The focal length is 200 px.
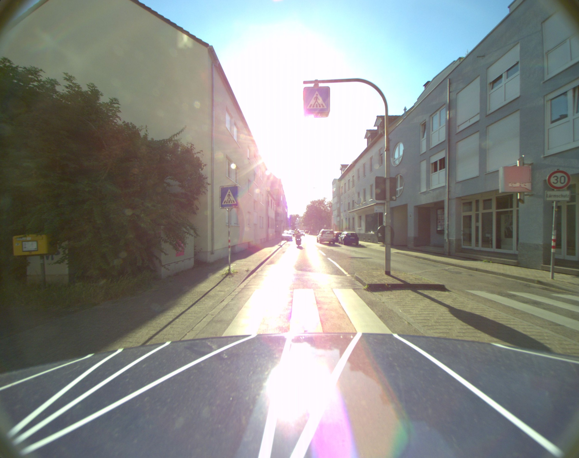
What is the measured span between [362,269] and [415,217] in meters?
6.43

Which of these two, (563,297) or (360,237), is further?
(360,237)

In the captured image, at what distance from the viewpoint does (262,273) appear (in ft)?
27.7

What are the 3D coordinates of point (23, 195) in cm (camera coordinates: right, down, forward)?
(-583, -78, 443)

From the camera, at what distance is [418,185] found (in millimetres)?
15228

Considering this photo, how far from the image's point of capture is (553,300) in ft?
22.5

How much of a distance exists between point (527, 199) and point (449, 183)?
14.7 ft

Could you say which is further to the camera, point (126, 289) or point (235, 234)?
point (235, 234)

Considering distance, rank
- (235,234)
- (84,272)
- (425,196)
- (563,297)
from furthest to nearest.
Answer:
1. (425,196)
2. (235,234)
3. (563,297)
4. (84,272)

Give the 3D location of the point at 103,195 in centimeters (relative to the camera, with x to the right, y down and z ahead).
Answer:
(-426, -80, 462)

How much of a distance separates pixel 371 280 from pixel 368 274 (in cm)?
190

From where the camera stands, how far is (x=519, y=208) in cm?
780

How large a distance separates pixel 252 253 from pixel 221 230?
407 cm

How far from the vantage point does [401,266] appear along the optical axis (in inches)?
549

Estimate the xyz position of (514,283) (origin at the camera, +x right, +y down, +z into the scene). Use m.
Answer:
(9.31, 2.14, 8.44)

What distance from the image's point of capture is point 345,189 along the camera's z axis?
3638 centimetres

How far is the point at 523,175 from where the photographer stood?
8181 millimetres

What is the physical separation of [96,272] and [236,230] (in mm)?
8905

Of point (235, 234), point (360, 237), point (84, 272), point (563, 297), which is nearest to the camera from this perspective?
point (84, 272)

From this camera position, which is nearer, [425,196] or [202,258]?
[202,258]

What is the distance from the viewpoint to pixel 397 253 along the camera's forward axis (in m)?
19.6

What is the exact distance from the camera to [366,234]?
84.1ft

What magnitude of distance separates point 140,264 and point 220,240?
17.8 ft
